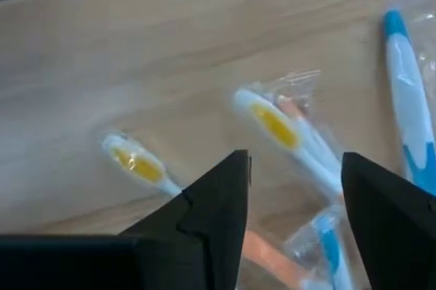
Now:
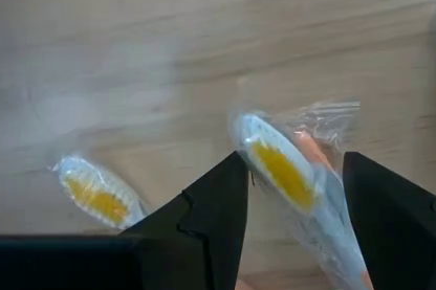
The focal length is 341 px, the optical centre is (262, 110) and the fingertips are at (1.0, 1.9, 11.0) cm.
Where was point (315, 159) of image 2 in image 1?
[294, 115]
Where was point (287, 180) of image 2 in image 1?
[279, 130]
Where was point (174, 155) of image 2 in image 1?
[189, 127]
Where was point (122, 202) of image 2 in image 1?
[154, 168]
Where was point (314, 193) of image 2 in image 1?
[297, 139]
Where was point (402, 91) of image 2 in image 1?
[352, 60]
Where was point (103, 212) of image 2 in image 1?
[143, 174]
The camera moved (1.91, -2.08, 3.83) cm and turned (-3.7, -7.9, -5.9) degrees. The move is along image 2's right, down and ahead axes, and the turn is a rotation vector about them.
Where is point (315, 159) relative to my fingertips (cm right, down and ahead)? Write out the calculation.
In image 1: (294, 115)
Lens distortion: small
With the camera's turn undone = (294, 115) rotated by (3.7, 7.9, 5.9) degrees = (343, 99)
Shift in y = 99 - 159 = -60 px
Pixels from centre = 99 - 110 = -11 px
Depth = (focal length × move down - pixels from centre × move ahead) / shift = (341 × (-2.08) - (-11) × 3.83) / (-60) = (-709.28 - (-42.13)) / (-60) = -667.15 / (-60) = 11.1 cm
Right of the camera = (x - centre x) × depth / focal length = (315 - 262) × 11.1 / 341 = 1.7 cm
Down from the camera = (y - centre y) × depth / focal length = (159 - 110) × 11.1 / 341 = 1.6 cm
From the fingertips = (right, down, depth) - fingertips = (1.7, 1.6, 11.1) - (1.0, 1.9, 11.0) = (0.7, -0.3, 0.1) cm
Would the fingertips close on that exact spot? yes
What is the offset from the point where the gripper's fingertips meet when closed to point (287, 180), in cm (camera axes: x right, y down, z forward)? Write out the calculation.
In image 1: (279, 130)
Lens distortion: small
With the camera's turn undone = (279, 130) rotated by (3.7, 7.9, 5.9) degrees = (326, 112)
Shift in y = 112 - 180 = -68 px
Pixels from centre = 112 - 110 = 2 px
Depth = (focal length × move down - pixels from centre × move ahead) / shift = (341 × (-2.08) - 2 × 3.83) / (-68) = (-709.28 - 7.66) / (-68) = -716.94 / (-68) = 10.5 cm
Right of the camera = (x - centre x) × depth / focal length = (287 - 262) × 10.5 / 341 = 0.8 cm
Down from the camera = (y - centre y) × depth / focal length = (180 - 110) × 10.5 / 341 = 2.2 cm
From the fingertips = (right, down, depth) - fingertips = (0.8, 2.2, 10.5) - (1.0, 1.9, 11.0) = (-0.2, 0.3, -0.5) cm
Would the fingertips close on that exact spot? yes
